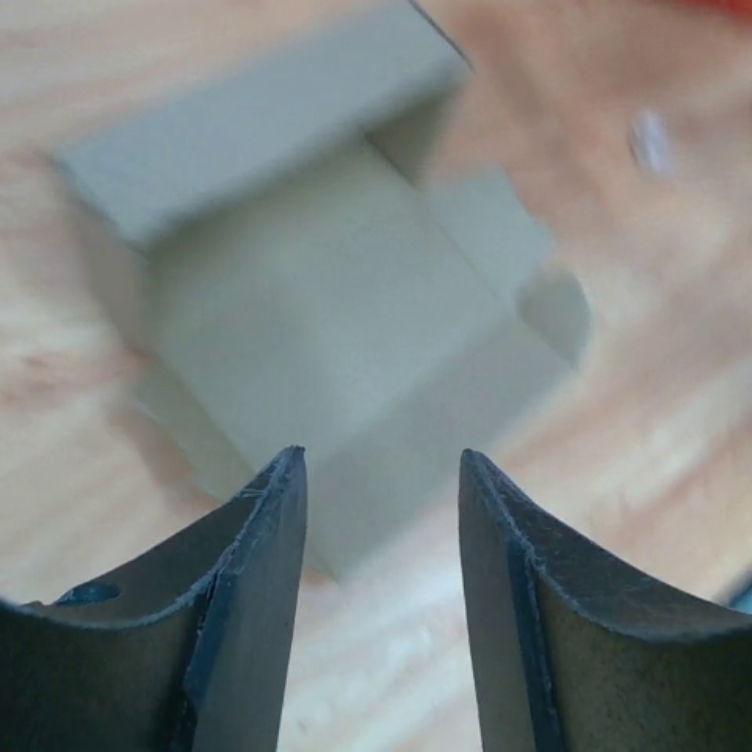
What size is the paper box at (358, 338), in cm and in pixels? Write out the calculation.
True size ≈ 21.0 cm
Edge pixels: (225, 77), (436, 490)
Size in pixels = sqrt((436 - 225)^2 + (490 - 77)^2) = 464 px
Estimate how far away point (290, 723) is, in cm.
29.3
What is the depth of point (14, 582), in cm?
27.6
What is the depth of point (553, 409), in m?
0.374
